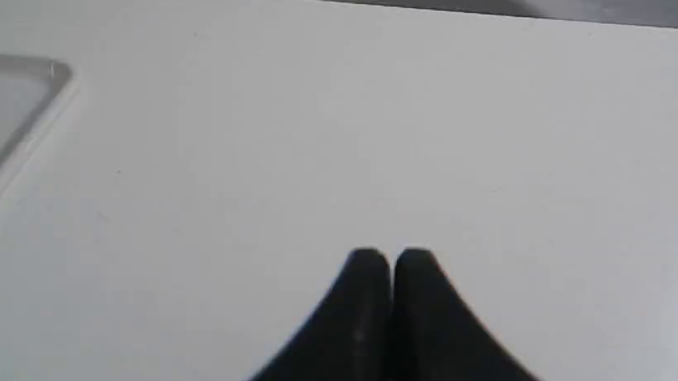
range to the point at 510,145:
49.9 cm
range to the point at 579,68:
60.9 cm
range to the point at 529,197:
45.4 cm
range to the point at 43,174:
42.2 cm
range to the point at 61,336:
33.4 cm
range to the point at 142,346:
33.3 cm
